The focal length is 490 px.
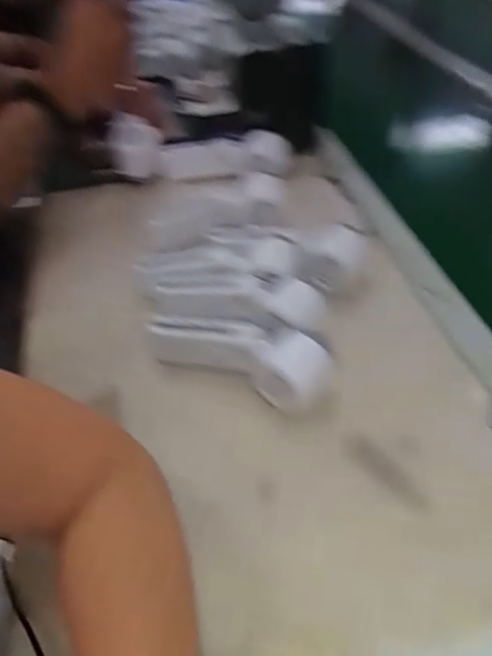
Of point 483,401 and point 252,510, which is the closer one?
point 252,510

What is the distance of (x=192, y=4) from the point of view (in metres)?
0.921

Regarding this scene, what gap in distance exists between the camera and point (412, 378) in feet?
1.446

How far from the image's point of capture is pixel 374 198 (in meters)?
0.624

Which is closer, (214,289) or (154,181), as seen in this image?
(214,289)

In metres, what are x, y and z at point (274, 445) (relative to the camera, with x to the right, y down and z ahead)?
(0.023, 0.095, 0.390)

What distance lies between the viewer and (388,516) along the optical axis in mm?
356

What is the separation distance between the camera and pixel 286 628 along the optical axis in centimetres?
30.9

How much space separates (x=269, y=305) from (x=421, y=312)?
0.503 feet

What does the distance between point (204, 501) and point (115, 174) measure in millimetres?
469

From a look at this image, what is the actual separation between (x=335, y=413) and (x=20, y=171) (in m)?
0.386

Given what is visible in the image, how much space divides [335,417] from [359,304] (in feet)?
0.429

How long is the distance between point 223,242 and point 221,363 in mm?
146

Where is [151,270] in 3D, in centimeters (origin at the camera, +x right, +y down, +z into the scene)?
(-9.5, -5.7, 49.5)

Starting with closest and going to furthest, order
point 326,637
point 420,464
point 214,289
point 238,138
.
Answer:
point 326,637 → point 420,464 → point 214,289 → point 238,138

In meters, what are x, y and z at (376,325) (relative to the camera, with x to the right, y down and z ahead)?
(0.125, -0.002, 0.471)

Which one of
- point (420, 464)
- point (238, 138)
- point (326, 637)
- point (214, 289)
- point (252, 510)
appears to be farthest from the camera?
point (238, 138)

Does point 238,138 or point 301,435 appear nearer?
point 301,435

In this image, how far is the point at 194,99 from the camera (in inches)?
26.14

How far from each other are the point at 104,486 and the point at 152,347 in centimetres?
19.0

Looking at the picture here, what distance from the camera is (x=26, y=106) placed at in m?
0.513

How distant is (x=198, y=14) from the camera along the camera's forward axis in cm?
89.3

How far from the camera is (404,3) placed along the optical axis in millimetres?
1238
